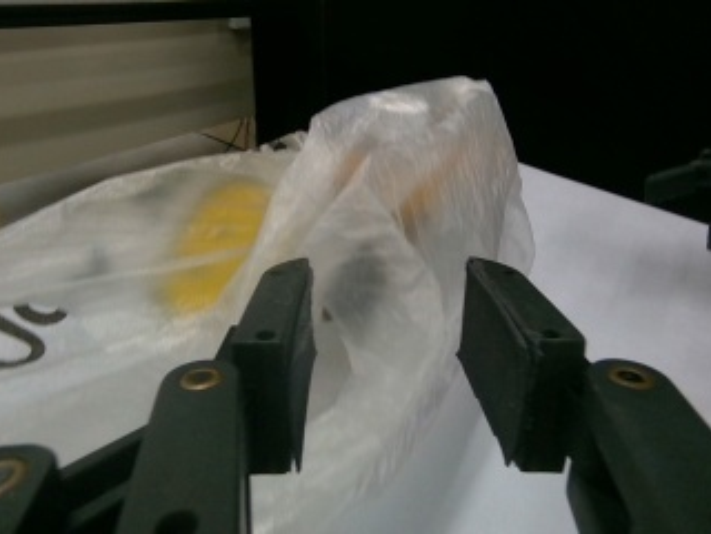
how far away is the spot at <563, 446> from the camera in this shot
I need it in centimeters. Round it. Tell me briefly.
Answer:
Somewhere near 8 cm.
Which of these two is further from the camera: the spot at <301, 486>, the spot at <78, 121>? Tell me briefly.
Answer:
The spot at <78, 121>, I'd say.
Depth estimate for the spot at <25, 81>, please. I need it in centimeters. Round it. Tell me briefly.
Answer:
The depth is 127 cm.
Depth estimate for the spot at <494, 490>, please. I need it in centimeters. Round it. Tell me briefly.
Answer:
Around 26 cm.
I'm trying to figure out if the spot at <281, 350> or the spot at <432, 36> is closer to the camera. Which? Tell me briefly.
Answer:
Looks like the spot at <281, 350>.
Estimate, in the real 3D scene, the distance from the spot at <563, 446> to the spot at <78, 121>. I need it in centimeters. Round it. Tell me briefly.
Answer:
About 168 cm.
